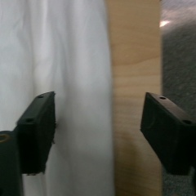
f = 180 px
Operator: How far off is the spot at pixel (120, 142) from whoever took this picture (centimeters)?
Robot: Looks like 12.8 centimeters.
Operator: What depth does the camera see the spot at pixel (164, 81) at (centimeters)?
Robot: Roughly 91.2 centimeters.
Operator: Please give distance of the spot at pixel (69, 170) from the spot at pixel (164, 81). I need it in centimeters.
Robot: It comes to 88.4 centimeters.
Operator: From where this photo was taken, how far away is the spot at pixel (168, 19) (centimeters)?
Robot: About 113.8 centimeters from the camera.
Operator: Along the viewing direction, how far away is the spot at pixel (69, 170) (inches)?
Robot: 4.3 inches or so.
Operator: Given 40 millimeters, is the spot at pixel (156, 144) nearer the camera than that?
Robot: no
